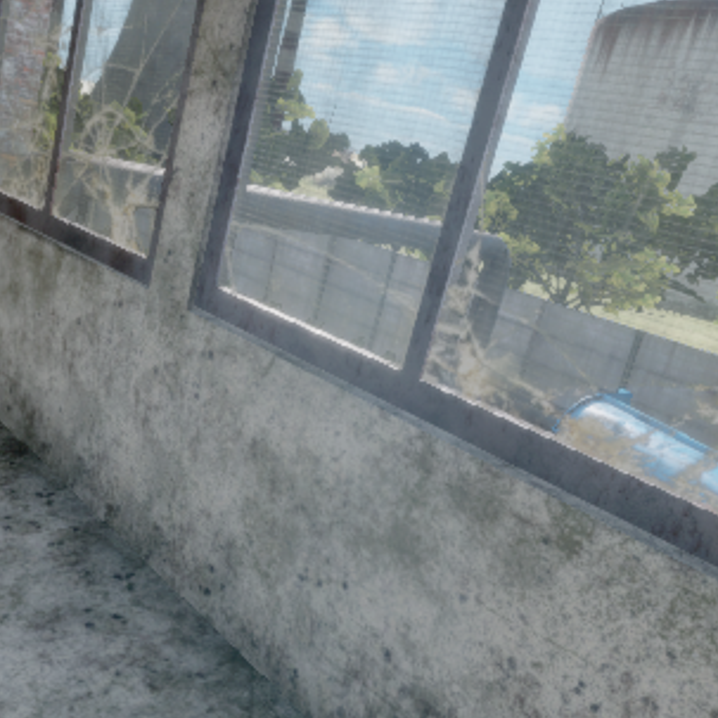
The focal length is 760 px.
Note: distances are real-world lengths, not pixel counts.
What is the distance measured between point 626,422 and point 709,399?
6.21 m

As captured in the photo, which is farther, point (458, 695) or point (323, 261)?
point (323, 261)

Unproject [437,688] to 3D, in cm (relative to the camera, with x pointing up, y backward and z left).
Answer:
(-69, -163, -15)

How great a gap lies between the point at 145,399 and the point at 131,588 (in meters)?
0.56

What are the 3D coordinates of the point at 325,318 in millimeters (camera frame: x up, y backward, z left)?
(1539, -28795, 1389)

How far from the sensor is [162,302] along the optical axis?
88.0 inches

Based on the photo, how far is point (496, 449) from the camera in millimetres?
1563

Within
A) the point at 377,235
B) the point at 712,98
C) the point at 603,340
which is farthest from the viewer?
the point at 712,98

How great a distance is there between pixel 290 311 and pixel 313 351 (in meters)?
28.3

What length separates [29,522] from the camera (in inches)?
91.3

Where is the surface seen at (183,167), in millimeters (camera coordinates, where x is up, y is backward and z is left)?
(562, -2159, 520)

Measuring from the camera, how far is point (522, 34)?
1.53 m

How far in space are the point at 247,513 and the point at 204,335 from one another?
51cm

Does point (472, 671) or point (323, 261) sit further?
point (323, 261)

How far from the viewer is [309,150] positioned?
34.5 meters

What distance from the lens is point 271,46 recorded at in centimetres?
198

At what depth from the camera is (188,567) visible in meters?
2.17

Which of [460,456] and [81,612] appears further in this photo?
[81,612]

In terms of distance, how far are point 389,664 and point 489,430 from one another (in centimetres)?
58

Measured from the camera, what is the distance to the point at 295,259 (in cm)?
2959

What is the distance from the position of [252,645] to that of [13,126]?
1106cm

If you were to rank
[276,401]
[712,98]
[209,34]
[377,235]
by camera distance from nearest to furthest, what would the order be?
[276,401], [209,34], [377,235], [712,98]

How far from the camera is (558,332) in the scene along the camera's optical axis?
2289cm
